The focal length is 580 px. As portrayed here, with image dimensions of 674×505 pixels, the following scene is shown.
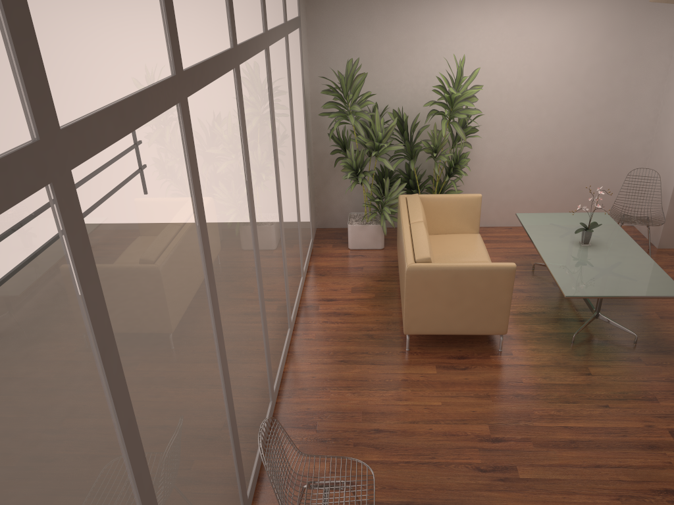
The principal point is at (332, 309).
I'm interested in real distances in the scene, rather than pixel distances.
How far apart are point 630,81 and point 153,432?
21.7 feet

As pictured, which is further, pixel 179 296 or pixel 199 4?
pixel 199 4

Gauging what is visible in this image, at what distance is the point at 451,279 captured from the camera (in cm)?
461

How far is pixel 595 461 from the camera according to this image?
3.77m

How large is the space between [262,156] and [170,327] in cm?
205

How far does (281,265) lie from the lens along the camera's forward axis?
4.68 meters

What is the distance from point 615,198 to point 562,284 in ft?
9.99

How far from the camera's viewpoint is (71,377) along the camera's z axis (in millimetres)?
1454

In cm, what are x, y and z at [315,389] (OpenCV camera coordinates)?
(-13, 63, 454)

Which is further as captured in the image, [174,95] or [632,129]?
[632,129]

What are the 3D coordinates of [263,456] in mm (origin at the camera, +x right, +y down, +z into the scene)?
(-323, 690, 2711)

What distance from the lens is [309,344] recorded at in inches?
201

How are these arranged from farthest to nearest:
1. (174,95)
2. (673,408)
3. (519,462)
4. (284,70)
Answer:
(284,70) → (673,408) → (519,462) → (174,95)

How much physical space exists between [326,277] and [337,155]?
1.71 meters

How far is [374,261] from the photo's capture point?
657cm

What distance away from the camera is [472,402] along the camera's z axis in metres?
4.34

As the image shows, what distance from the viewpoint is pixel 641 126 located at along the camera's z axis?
6.65 metres

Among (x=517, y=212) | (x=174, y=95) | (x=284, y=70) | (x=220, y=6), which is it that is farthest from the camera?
(x=517, y=212)

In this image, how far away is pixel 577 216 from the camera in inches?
238

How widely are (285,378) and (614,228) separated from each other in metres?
3.59

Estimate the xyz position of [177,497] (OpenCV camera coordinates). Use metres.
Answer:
(-0.60, 0.73, 2.23)

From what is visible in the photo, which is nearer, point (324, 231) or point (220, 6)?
point (220, 6)

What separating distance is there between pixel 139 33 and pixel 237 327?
1654mm
